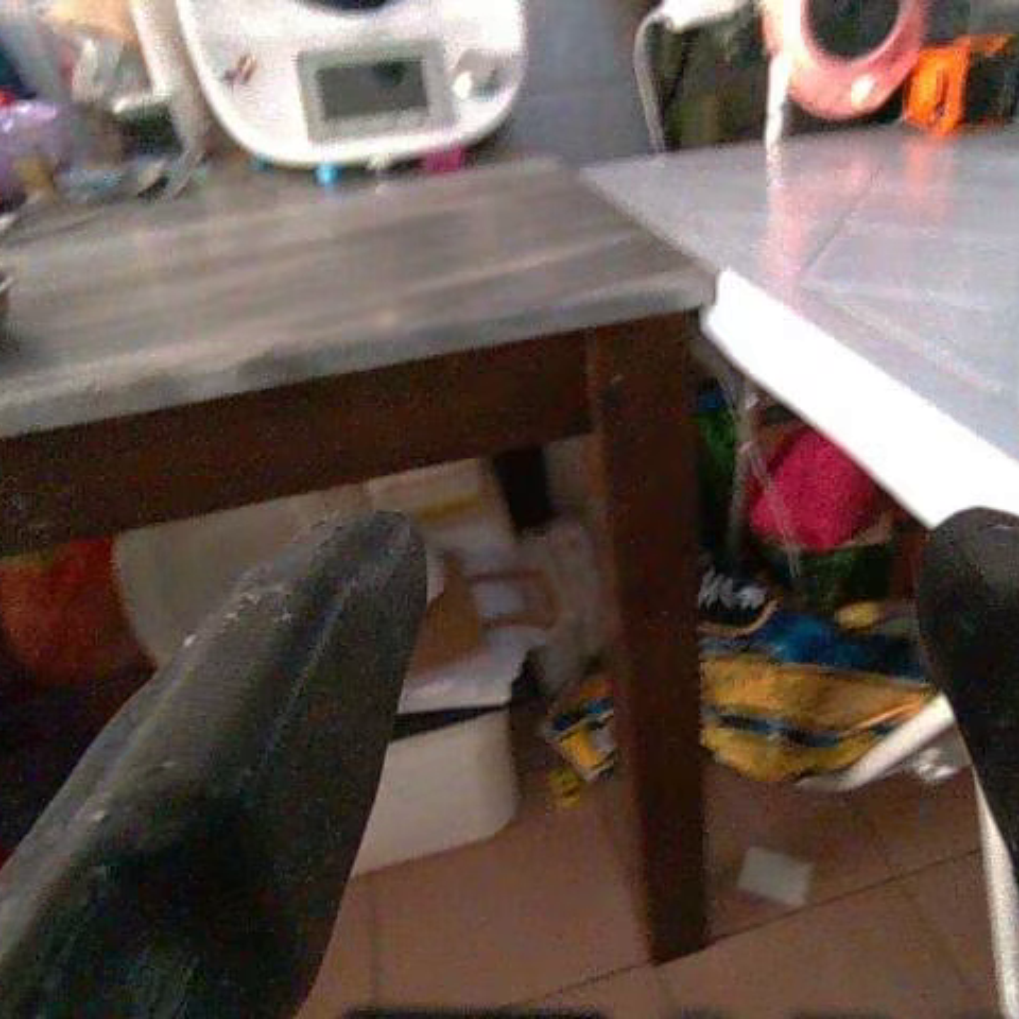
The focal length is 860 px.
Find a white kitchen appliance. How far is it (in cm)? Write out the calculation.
Pixel: (319, 83)
Edges: (200, 83), (519, 83)
Size in the image = 519 − 200 = 319 px
Real size ≈ 26.8 cm
Distance = focal length × real size / size in the image = 860 × 26.8 / 319 = 72.3 cm
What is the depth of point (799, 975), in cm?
83.9
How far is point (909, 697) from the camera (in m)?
0.80
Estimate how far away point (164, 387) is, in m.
0.40
